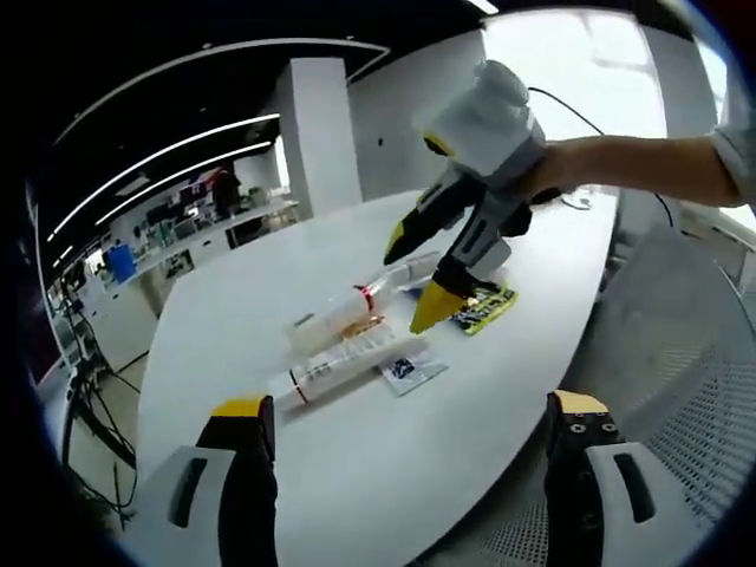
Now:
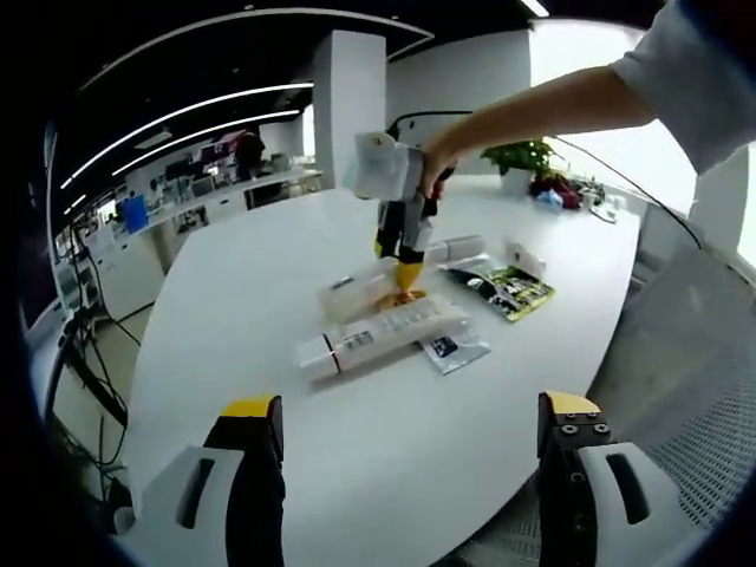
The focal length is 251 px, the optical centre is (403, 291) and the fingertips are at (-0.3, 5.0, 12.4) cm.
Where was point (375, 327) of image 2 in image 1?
[333, 359]
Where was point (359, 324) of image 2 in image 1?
[320, 356]
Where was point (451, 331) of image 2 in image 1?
[408, 353]
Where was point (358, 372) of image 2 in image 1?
[324, 401]
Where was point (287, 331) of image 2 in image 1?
[261, 367]
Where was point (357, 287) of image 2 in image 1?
[318, 321]
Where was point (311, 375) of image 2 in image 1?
[282, 406]
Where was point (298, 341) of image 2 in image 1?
[269, 377]
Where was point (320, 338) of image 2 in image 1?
[287, 373]
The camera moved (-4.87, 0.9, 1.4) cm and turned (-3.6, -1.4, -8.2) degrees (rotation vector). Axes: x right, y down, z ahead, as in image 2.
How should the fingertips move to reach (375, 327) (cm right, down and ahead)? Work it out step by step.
Match in image 1: (333, 359)
Lens distortion: too large to triangulate
Estimated depth ≈ 24.5 cm
Right of the camera = (x − centre x) × depth ÷ focal length = (375 − 403) × 24.5 ÷ 251 = -2.7 cm
Down from the camera = (y − centre y) × depth ÷ focal length = (327 − 291) × 24.5 ÷ 251 = 3.5 cm
From the fingertips = (right, down, depth) − fingertips = (-2.7, 3.5, 24.5) − (-0.3, 5.0, 12.4) = (-2.4, -1.5, 12.1) cm
Would closing now pinch that exact spot? no
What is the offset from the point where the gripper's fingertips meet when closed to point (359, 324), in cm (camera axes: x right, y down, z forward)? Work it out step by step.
Match in image 1: (320, 356)
Lens distortion: too large to triangulate
Estimated depth ≈ 24.9 cm
Right of the camera = (x − centre x) × depth ÷ focal length = (359 − 403) × 24.9 ÷ 251 = -4.4 cm
Down from the camera = (y − centre y) × depth ÷ focal length = (324 − 291) × 24.9 ÷ 251 = 3.3 cm
From the fingertips = (right, down, depth) − fingertips = (-4.4, 3.3, 24.9) − (-0.3, 5.0, 12.4) = (-4.1, -1.7, 12.5) cm
Would closing now pinch that exact spot? no
